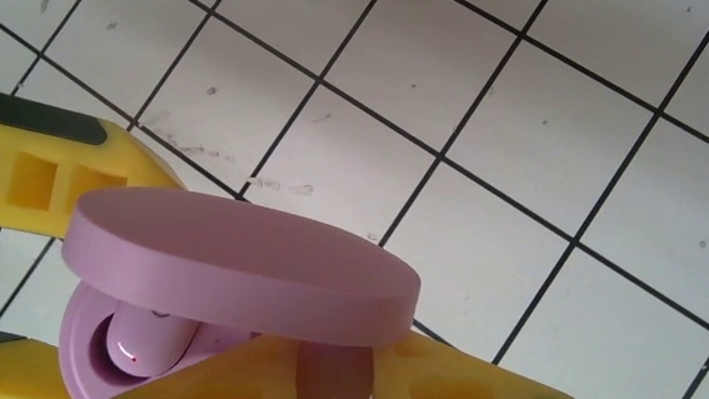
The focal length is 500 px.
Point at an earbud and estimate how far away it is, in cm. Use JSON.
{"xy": [146, 340], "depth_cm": 8.8}
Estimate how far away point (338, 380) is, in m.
0.087
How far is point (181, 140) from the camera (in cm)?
35.8
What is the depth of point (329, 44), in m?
0.352
